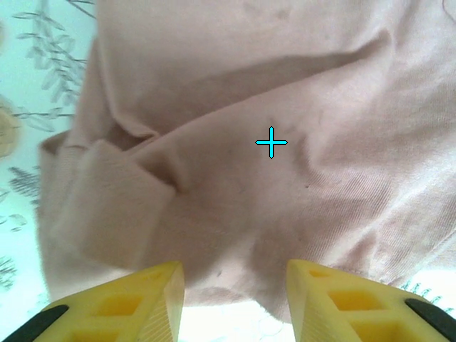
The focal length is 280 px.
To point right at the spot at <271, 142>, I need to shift 1.5cm right and 3.2cm up.
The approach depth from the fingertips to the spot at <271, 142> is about 3.9cm.
